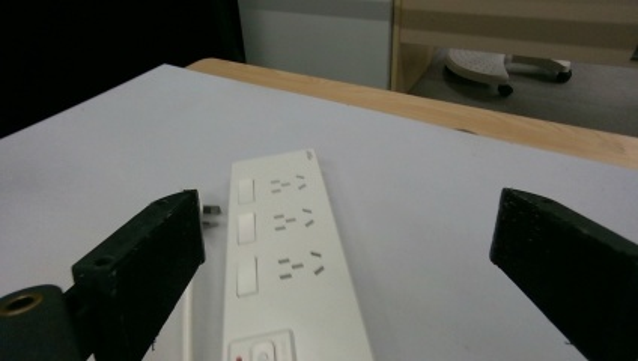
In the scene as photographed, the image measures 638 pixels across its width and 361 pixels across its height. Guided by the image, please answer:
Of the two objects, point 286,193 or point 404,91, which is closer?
point 286,193

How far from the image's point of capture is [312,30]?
1.536 m

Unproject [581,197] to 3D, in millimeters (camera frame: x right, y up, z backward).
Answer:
(229, -15, -282)

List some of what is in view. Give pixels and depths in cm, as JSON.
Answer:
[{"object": "strip", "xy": [291, 254], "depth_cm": 23.6}, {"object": "plug prongs", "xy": [212, 212], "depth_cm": 28.8}]

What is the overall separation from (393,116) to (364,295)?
0.813ft

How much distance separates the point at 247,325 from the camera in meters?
0.199

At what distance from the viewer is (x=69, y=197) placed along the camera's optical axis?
347mm

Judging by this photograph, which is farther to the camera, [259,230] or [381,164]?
[381,164]

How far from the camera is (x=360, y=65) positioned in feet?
5.035

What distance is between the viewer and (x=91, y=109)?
51.0 centimetres

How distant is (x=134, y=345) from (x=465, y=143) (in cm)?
36.0

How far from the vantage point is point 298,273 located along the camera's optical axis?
22.4 centimetres

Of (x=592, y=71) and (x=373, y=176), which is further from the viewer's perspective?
(x=592, y=71)

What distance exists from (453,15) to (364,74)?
1.448 ft

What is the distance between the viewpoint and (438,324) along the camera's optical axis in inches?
8.39

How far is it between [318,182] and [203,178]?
5.38 inches

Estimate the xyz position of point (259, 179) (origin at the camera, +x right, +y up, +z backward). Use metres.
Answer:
(-0.054, 0.000, -0.303)

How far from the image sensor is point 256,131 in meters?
0.413
